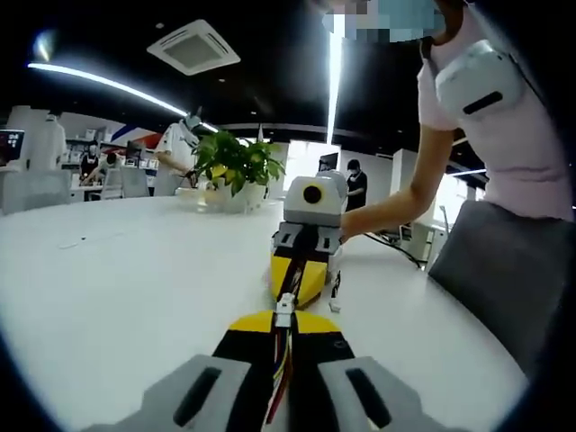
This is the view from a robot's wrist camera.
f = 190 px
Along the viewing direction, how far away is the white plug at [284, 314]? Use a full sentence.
Along the camera's viewing axis, the white plug at [284, 314] is 11.2 cm out.
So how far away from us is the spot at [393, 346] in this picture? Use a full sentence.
Seen from the camera, the spot at [393, 346] lies at a depth of 10.8 cm.
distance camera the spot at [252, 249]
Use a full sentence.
From the lens, the spot at [252, 249] is about 32.0 cm away.
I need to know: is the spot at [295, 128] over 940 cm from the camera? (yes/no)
No
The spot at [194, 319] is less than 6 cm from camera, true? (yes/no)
No
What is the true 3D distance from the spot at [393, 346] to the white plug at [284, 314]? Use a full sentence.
The distance separating the spot at [393, 346] and the white plug at [284, 314] is roughly 9.4 cm.
